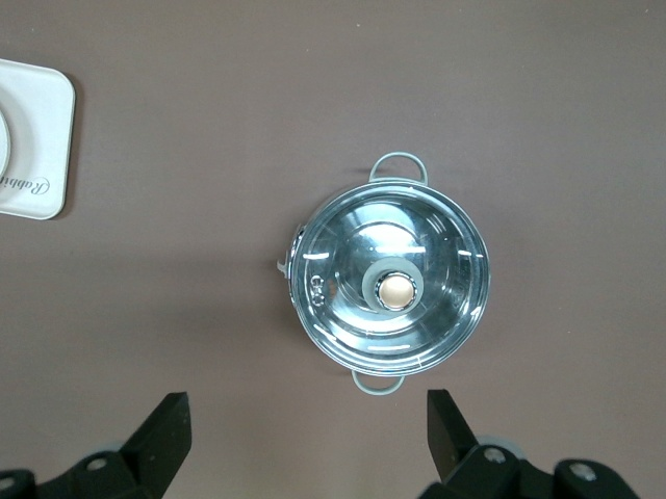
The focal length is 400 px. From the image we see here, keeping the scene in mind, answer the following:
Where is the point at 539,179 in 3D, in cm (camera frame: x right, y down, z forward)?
(30.5, -10.8, 59.9)

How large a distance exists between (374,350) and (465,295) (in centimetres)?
14.0

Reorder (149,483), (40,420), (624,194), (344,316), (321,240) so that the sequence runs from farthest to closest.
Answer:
(40,420)
(624,194)
(344,316)
(321,240)
(149,483)

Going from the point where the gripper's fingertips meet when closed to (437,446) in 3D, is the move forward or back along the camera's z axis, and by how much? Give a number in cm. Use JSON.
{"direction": "back", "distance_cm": 2.8}

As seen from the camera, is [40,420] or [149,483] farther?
[40,420]

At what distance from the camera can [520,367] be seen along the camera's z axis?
0.634 meters

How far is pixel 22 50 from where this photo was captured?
0.580 metres

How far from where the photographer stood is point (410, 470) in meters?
0.655

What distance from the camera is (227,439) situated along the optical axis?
651mm

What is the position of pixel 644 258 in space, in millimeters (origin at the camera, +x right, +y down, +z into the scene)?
(474, 11, 612)

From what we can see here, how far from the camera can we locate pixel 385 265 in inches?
17.92

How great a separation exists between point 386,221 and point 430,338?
0.169m

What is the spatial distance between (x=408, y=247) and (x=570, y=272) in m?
0.269

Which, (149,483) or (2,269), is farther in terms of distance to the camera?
(2,269)

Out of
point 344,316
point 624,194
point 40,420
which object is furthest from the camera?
point 40,420

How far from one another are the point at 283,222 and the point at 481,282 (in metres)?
0.293

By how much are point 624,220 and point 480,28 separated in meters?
0.360

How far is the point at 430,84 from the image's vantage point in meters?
0.584

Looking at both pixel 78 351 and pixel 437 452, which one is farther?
pixel 78 351

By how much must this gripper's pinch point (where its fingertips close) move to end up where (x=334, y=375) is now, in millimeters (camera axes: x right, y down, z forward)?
(9, 138, 474)

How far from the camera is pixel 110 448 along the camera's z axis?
25.69 inches

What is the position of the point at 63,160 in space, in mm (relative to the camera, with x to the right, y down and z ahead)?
(-406, -135, 596)

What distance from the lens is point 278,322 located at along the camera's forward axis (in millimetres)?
629

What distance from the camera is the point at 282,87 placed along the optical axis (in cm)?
58.6

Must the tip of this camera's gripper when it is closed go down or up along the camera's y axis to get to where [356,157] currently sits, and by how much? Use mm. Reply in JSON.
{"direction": "up", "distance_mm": 199}

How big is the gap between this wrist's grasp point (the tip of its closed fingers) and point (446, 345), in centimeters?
39.1

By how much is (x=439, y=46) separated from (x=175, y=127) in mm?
404
